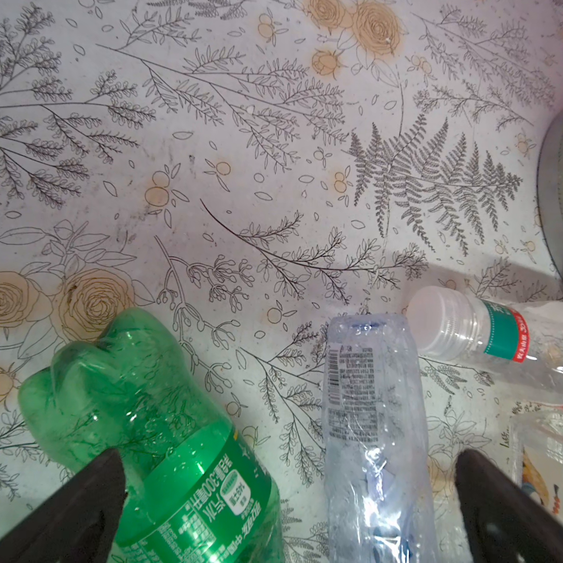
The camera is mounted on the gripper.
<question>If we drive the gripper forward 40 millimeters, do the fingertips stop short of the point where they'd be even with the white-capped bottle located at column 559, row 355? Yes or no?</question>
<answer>Yes</answer>
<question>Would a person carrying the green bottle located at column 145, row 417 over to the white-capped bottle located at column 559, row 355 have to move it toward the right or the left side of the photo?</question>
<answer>Right</answer>
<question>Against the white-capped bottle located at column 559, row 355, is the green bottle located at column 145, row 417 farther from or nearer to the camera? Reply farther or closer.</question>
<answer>Closer</answer>
